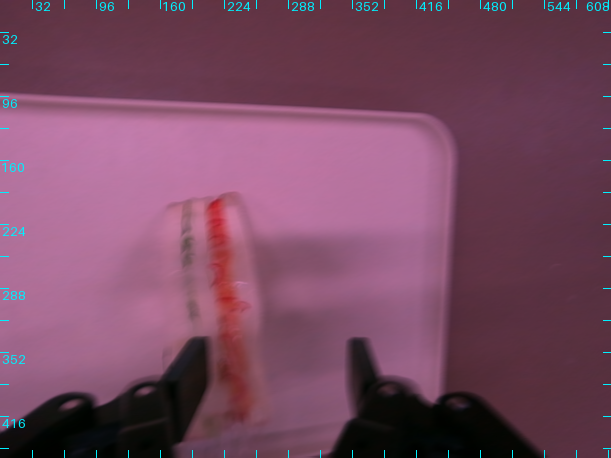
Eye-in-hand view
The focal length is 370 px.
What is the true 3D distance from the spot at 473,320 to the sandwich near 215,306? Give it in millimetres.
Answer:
about 231 mm
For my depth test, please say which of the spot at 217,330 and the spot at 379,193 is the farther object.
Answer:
the spot at 379,193
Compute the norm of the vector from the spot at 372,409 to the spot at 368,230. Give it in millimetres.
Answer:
about 192 mm
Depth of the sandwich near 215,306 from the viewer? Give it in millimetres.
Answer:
about 206 mm
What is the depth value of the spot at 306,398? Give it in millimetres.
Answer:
about 291 mm
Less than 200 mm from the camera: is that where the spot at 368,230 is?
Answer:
no
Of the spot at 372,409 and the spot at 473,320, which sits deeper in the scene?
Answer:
the spot at 473,320
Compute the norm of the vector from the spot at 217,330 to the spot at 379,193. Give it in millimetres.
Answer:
about 158 mm
